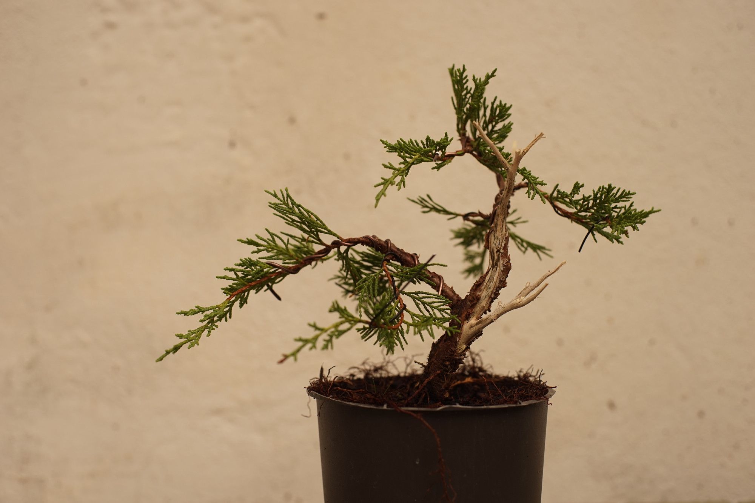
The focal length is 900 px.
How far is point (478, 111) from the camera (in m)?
0.44
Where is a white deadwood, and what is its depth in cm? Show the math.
Pixel: (498, 254)
Opposite edges: (464, 351), (516, 149)
Size in the image = √((516 − 464)² + (351 − 149)²) = 209 px
Real size ≈ 9.7 cm
Distance = focal length × real size / size in the image = 900 × 9.7 / 209 = 41.8 cm
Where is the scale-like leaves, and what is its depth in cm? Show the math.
Pixel: (410, 159)
Opposite edges: (374, 185), (447, 135)
Size in the image = √((447 − 374)² + (185 − 135)²) = 88 px
Real size ≈ 4.0 cm
Distance = focal length × real size / size in the image = 900 × 4.0 / 88 = 40.9 cm
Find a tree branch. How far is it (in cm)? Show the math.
Pixel: (369, 242)
Opposite edges: (233, 292), (441, 276)
Size in the image = √((441 − 233)² + (292 − 276)²) = 209 px
Real size ≈ 9.8 cm
Distance = focal length × real size / size in the image = 900 × 9.8 / 209 = 42.2 cm
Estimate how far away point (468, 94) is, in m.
0.44
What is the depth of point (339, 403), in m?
0.41
